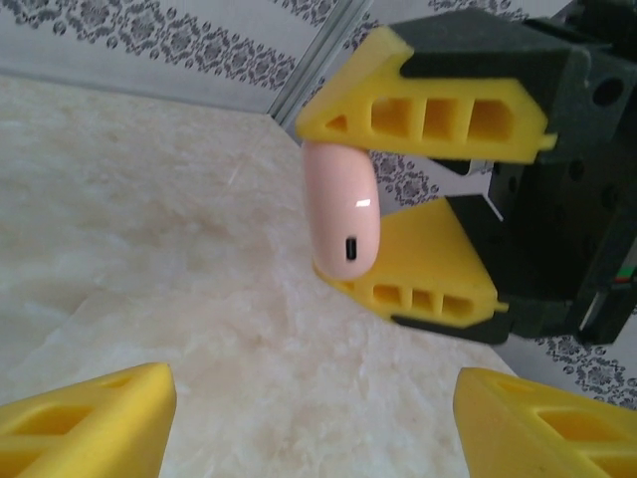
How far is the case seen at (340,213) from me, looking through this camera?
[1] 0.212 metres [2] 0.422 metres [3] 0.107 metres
[3]
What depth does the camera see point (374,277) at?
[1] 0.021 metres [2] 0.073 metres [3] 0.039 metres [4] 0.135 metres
[4]
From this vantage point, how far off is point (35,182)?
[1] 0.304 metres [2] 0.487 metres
[1]
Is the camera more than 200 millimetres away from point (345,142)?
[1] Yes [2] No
[2]
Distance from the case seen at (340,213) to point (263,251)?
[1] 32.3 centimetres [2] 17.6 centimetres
[1]
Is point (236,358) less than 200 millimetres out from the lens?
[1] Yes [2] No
[2]
